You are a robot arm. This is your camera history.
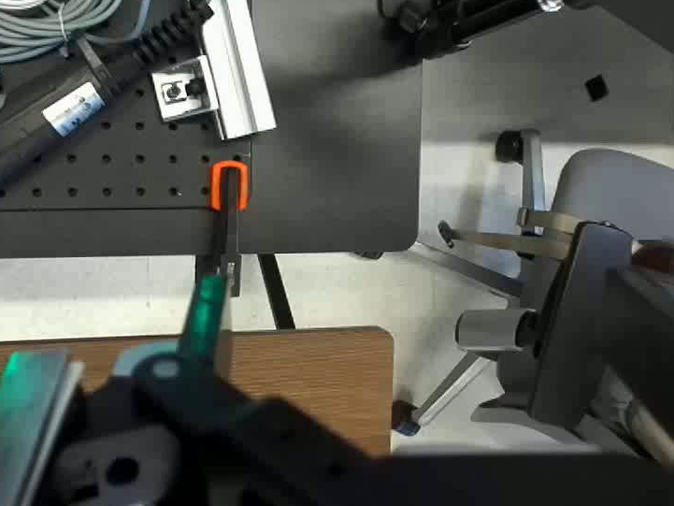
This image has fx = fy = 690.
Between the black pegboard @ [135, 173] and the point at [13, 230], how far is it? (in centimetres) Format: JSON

{"estimate_cm": 10.2}

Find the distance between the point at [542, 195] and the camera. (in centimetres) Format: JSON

{"estimate_cm": 145.8}

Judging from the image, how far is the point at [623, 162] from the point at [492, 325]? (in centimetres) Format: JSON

{"estimate_cm": 35.2}

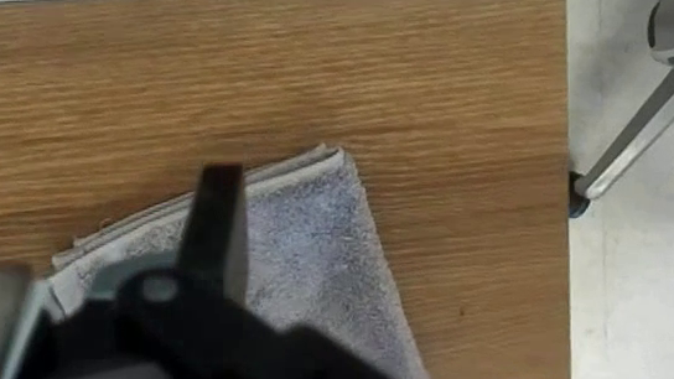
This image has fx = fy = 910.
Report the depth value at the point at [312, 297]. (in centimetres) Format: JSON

{"estimate_cm": 49.1}

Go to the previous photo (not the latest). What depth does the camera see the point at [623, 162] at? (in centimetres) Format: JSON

{"estimate_cm": 109.7}

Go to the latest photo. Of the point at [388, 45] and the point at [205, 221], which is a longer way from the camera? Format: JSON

{"estimate": "point at [388, 45]"}

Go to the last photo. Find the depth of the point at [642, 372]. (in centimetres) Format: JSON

{"estimate_cm": 144.8}

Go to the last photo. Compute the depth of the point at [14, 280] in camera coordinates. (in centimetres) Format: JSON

{"estimate_cm": 11.3}

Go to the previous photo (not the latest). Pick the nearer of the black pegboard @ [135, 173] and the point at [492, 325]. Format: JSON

{"estimate": "black pegboard @ [135, 173]"}

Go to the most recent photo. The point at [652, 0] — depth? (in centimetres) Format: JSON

{"estimate_cm": 128.2}

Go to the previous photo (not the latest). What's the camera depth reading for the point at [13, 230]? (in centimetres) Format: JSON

{"estimate_cm": 51.9}

